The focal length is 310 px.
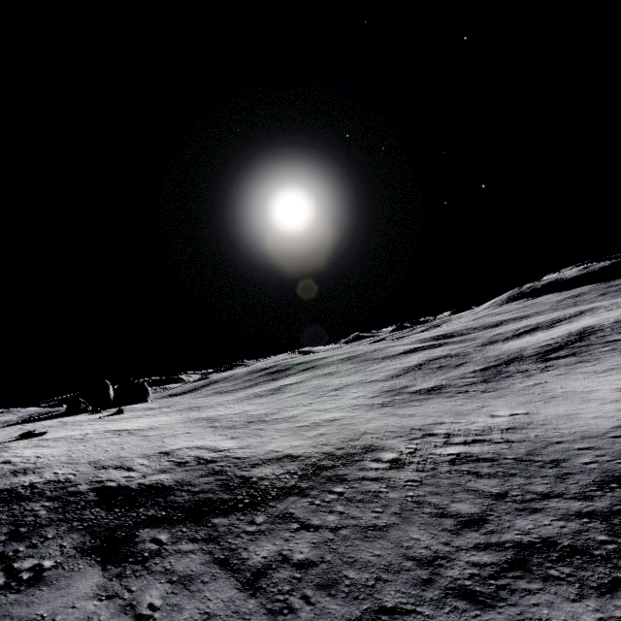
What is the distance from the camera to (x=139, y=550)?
13.7 metres

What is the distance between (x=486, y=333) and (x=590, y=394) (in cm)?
5079

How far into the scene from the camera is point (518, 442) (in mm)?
16594

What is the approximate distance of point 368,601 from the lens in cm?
941

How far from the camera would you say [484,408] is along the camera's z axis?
23.4 m

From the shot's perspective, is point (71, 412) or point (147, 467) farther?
point (71, 412)

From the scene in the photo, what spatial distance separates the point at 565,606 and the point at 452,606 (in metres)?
2.74

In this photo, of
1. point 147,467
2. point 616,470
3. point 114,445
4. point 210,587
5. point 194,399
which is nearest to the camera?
point 210,587

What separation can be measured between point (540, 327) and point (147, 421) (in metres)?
65.7

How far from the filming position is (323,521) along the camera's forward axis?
13.7m

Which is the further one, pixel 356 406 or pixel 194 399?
pixel 194 399

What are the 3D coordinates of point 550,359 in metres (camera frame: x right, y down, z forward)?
(25.26, 5.15, 32.66)

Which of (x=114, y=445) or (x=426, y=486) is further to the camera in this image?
(x=114, y=445)

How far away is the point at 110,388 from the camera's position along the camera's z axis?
7344 cm

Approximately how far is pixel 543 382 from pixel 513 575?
22.0m

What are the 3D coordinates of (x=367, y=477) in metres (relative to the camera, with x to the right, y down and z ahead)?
(3.04, 8.97, 16.64)

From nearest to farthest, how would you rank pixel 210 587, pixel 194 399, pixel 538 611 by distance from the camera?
pixel 538 611, pixel 210 587, pixel 194 399

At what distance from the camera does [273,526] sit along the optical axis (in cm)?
1402

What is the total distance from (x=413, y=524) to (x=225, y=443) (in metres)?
18.4

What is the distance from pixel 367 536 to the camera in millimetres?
12164

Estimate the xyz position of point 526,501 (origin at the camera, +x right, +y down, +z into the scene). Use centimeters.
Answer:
(838, 740, 1205)

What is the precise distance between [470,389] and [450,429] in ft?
35.1

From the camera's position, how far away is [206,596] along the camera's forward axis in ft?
35.4
